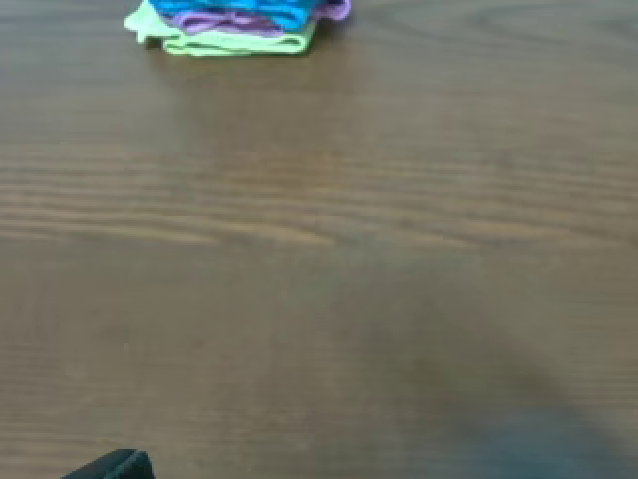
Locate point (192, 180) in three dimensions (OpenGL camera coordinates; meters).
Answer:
(-0.071, 0.034, -0.399)

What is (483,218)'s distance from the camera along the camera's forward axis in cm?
35.5

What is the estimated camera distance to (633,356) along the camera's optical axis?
0.281 meters

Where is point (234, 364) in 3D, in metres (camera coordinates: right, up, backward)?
(-0.037, -0.057, -0.305)

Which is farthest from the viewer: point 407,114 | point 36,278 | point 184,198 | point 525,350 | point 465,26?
point 465,26

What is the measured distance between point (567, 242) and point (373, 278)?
0.108m

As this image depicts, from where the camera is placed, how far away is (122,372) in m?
0.309

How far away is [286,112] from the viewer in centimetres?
44.1

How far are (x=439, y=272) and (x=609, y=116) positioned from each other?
0.607ft

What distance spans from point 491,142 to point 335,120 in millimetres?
102

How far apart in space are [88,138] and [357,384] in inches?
9.82

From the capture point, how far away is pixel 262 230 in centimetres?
36.5

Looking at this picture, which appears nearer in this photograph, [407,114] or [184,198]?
[184,198]

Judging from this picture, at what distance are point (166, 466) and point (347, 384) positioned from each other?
0.080 m

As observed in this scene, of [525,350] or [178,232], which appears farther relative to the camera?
[178,232]

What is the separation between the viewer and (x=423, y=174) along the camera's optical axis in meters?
0.386

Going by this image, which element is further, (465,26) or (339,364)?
(465,26)

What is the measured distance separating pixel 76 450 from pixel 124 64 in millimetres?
300

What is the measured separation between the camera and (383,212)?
0.365 meters

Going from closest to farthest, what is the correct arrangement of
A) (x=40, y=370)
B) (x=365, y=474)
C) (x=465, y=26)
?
(x=365, y=474), (x=40, y=370), (x=465, y=26)

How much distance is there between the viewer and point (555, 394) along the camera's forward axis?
0.273 m

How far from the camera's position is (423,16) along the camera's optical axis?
0.521 m

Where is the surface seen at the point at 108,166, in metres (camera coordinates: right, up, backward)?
(-0.121, 0.043, -0.416)
